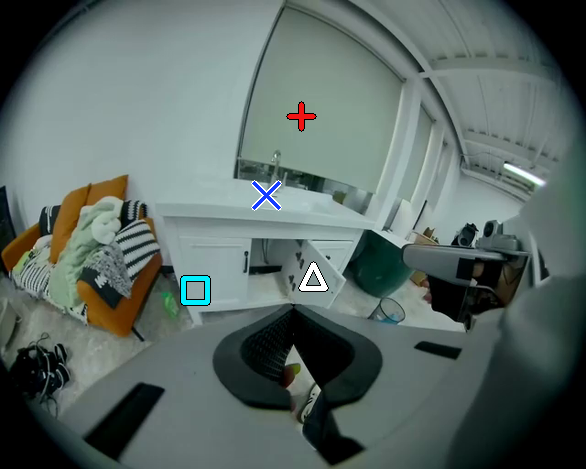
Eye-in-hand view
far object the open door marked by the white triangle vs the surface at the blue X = the surface at the blue X
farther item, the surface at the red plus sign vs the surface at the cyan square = the surface at the red plus sign
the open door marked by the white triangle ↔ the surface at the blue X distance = 56.5 cm
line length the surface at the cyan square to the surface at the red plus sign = 138.4 cm
